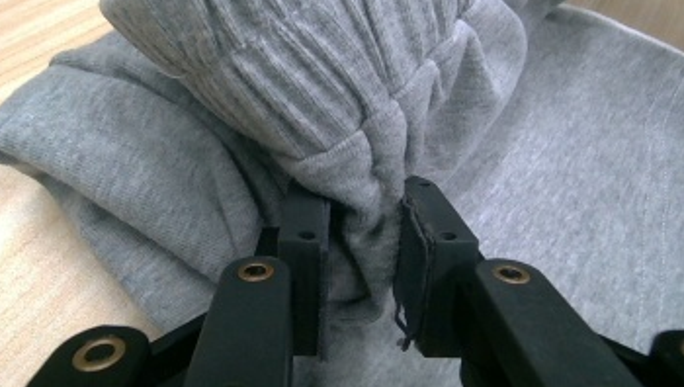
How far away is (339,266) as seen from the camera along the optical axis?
0.09m

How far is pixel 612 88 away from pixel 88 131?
0.20m

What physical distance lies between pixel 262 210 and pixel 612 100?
0.559ft

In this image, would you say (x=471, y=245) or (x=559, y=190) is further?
(x=559, y=190)

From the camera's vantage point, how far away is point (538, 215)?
14.7 centimetres

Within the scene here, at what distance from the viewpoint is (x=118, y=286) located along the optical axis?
0.10 m

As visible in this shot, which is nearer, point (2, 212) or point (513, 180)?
point (2, 212)

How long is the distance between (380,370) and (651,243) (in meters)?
0.12

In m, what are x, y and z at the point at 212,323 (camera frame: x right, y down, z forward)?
(-0.018, 0.018, 0.058)

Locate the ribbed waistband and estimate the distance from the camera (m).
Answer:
(341,61), 0.082 m

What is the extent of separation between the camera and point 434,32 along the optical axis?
102mm

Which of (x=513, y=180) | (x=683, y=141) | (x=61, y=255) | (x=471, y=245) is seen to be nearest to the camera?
(x=471, y=245)

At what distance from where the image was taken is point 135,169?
0.09 meters

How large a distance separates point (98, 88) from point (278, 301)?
7.4cm

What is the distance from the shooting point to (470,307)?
0.07 meters

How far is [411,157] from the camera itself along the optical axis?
0.337ft

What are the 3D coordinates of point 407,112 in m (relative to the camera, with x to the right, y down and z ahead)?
(0.015, -0.018, 0.097)

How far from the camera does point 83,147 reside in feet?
0.30
